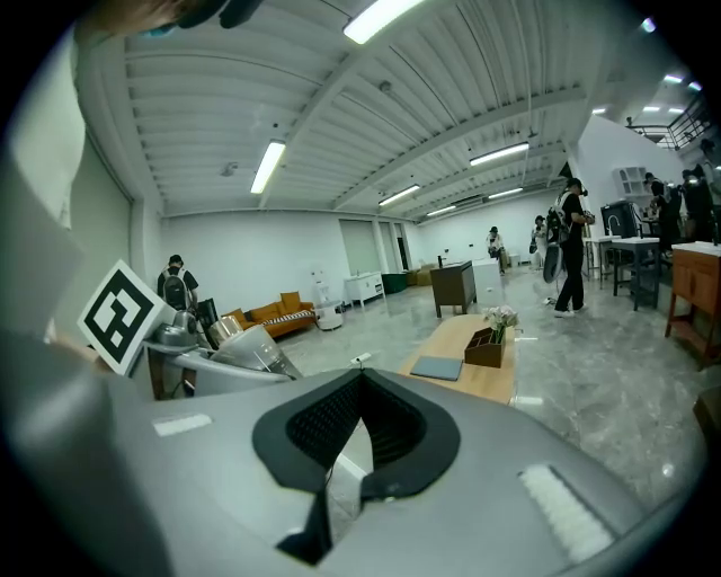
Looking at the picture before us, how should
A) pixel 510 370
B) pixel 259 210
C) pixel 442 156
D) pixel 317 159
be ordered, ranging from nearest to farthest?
pixel 510 370 < pixel 317 159 < pixel 442 156 < pixel 259 210

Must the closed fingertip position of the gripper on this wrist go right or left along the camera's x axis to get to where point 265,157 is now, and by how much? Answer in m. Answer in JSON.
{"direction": "left", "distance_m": 1.081}

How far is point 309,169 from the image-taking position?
245.9 centimetres

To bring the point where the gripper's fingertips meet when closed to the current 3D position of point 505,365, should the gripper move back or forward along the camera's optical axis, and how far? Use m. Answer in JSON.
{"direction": "forward", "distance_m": 0.440}

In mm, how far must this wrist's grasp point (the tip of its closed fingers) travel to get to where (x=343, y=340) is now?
2385

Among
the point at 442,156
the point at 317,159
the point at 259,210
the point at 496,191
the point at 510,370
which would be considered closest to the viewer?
the point at 510,370

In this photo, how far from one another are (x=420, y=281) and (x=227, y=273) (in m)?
4.880

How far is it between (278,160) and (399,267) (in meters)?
4.380

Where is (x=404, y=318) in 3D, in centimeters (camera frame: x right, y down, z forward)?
(70.8, 52.6, 275.4)

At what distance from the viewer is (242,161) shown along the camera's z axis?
1.785m

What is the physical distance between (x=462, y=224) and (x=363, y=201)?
3.180 meters

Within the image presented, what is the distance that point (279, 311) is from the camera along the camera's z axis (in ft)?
10.143

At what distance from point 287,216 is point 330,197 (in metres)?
1.102

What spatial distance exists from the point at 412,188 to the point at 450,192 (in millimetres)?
1889

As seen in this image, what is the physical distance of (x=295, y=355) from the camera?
7.044 ft

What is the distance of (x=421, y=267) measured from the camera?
5.237m

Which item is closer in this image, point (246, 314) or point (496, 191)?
point (246, 314)

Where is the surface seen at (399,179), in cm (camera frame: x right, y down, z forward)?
(81.4, -235.5, 334.5)

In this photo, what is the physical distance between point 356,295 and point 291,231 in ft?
7.150

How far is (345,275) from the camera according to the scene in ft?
14.311

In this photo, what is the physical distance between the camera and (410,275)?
513.4 cm

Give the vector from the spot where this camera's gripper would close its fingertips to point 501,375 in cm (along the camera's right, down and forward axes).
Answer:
(55.0, 29.4, 40.1)

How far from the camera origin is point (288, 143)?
5.134ft

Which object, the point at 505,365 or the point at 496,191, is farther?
the point at 496,191

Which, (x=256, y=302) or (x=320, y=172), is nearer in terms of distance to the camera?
(x=320, y=172)

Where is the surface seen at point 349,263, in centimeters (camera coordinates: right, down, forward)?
(-33.7, -63.4, 453.2)

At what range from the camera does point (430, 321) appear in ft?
7.714
